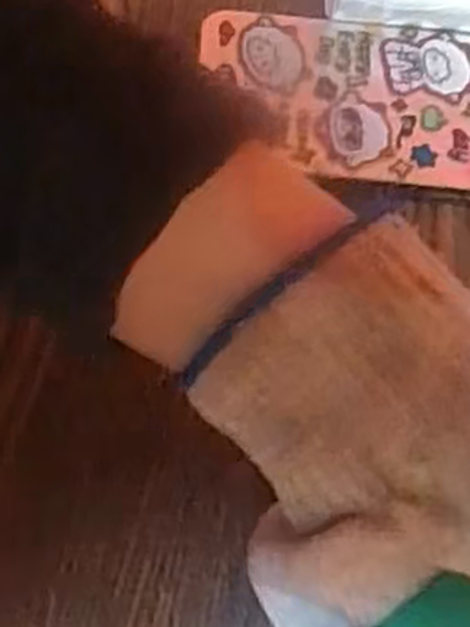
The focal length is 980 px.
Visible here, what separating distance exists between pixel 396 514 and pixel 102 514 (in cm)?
10.6

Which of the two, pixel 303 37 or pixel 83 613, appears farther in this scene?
pixel 303 37

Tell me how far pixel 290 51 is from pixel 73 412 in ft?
0.492

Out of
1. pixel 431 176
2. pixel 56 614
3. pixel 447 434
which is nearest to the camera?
pixel 447 434

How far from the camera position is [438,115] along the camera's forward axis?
0.338m

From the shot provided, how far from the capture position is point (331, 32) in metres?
0.349

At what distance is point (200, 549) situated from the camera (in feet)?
0.915

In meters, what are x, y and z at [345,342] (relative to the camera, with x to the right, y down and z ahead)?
(0.023, 0.006, 0.205)

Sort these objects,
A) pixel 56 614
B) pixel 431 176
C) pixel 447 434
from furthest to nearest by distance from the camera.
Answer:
1. pixel 431 176
2. pixel 56 614
3. pixel 447 434

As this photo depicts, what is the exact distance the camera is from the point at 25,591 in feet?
0.890

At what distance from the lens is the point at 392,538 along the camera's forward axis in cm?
20.4

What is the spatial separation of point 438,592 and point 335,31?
20.9 centimetres

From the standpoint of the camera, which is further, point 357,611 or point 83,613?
point 83,613

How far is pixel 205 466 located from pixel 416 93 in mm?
149

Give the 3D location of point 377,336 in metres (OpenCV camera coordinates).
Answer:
(0.029, 0.005, 0.203)

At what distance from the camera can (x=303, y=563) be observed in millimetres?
213

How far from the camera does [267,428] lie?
8.50 inches

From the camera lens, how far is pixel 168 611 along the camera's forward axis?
272 mm

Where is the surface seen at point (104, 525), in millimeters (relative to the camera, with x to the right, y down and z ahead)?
(-37, 59, 280)

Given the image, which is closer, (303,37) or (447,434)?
(447,434)

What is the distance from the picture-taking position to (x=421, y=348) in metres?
0.201

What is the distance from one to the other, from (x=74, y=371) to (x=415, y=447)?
0.414 ft

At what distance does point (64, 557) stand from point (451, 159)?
0.583 ft
